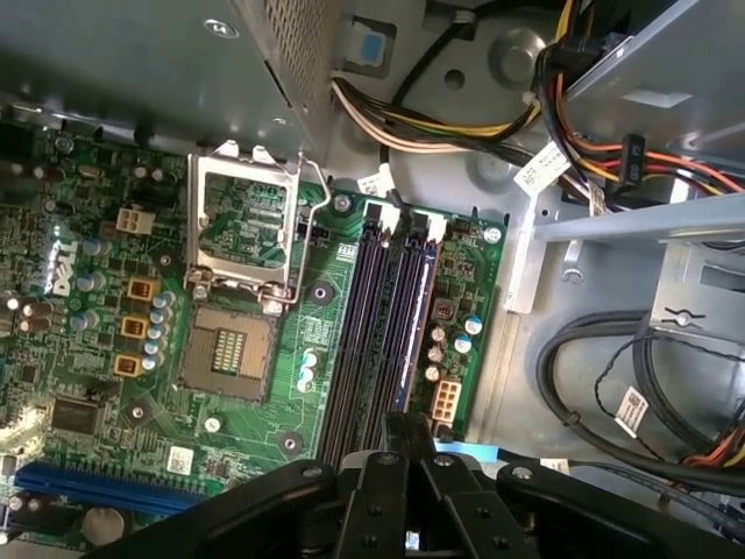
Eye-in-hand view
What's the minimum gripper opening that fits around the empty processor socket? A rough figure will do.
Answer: around 42 mm
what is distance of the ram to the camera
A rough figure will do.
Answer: around 193 mm
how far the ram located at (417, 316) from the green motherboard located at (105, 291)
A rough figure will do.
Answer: around 148 mm
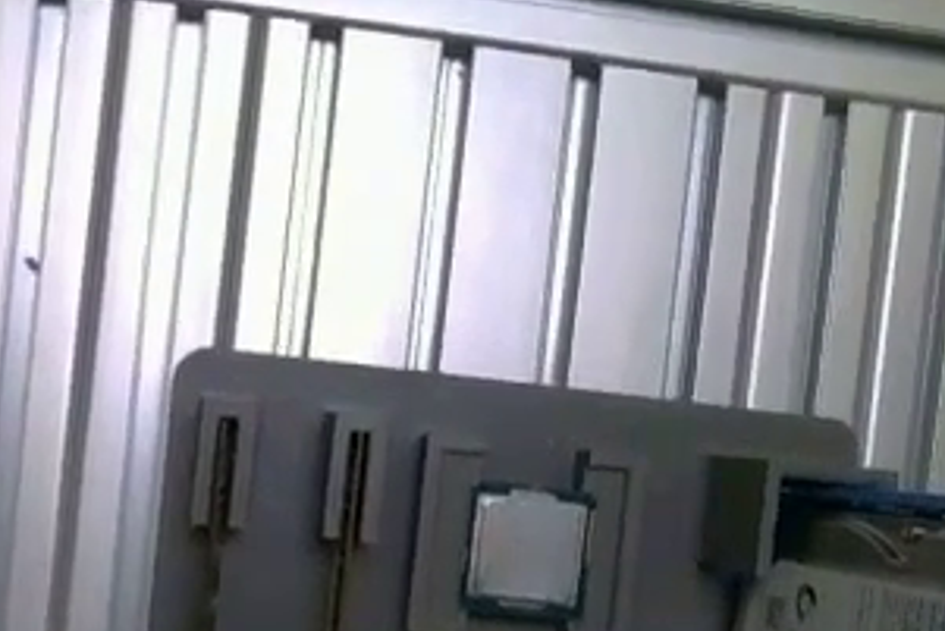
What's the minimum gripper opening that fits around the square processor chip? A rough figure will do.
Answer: around 33 mm
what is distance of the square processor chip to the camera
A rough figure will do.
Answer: around 351 mm
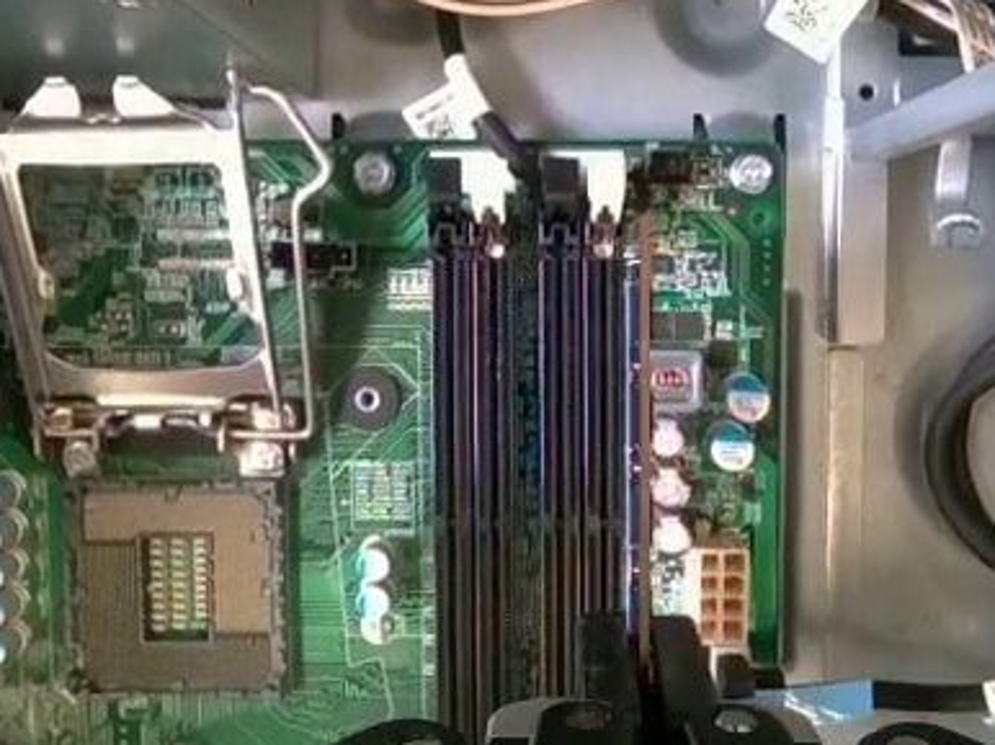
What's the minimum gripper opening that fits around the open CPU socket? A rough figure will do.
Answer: around 39 mm
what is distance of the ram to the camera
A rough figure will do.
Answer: around 188 mm
